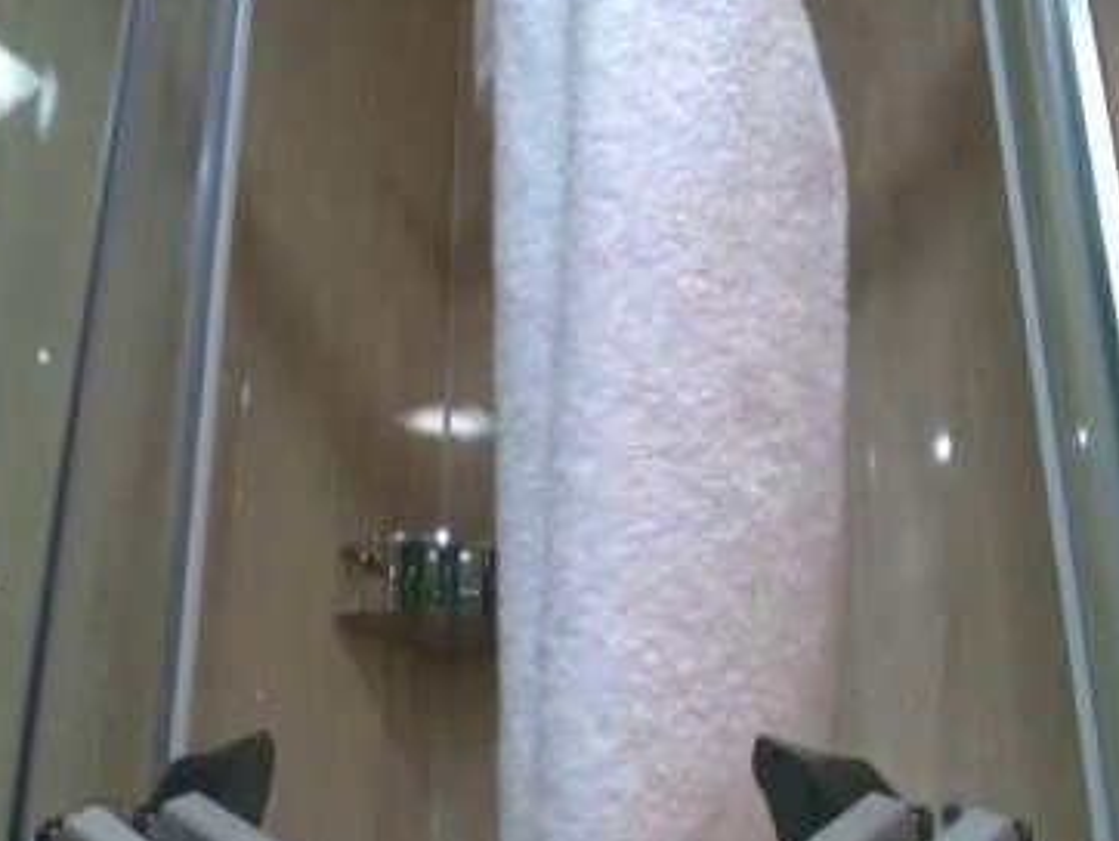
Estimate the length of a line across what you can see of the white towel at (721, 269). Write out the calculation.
Real size ≈ 14.5 cm
Endpoints: (497, 277), (843, 266)
Size in pixels = √((843 - 497)² + (277 - 266)²) = 346 px
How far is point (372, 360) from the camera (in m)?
1.377
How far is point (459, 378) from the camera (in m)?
1.508
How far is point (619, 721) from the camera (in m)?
0.286
